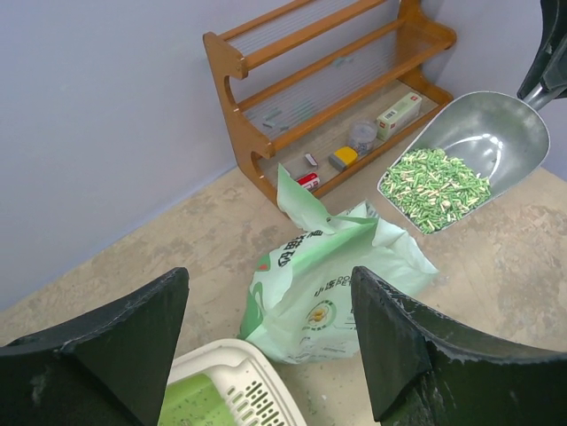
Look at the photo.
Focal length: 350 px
Measure the sideways offset of the litter box at (x=223, y=383) from the jaws. Use cm.
=> Left: 7.6 cm
Measure the sideways offset of the metal scoop from the jaws. Use cm.
=> Right: 18.0 cm
Measure the sideways offset of the bag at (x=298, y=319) from the jaws. Use cm.
=> Right: 2.0 cm
how far do the fingers have to go forward to get to the bag
Use cm.
=> ~8.9 cm
From the camera, how far is the metal scoop? Use cm.
=> ~28.2 cm
